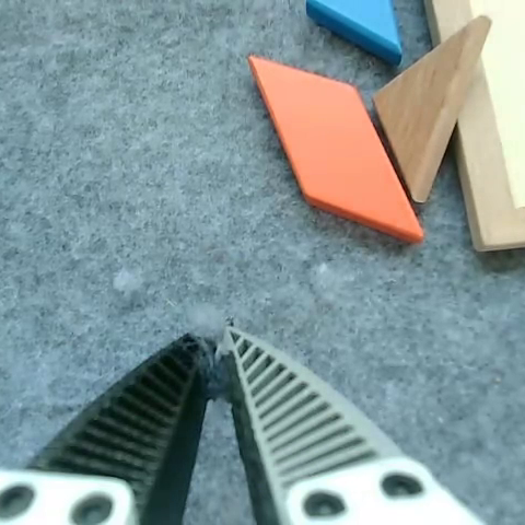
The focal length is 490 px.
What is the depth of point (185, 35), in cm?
17.0
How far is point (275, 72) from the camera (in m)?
0.15
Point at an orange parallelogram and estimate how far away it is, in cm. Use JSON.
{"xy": [331, 149], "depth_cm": 14.3}
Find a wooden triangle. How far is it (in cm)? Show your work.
Position in the image: (431, 105)
Edges: (387, 84), (460, 113)
Span in the image = √((460 − 387)² + (113 − 84)²) = 79 px
True span ≈ 2.2 cm
Distance = focal length × true span ÷ span in the image = 490 × 2.2 ÷ 79 = 13.6 cm
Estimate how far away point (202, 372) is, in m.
0.12
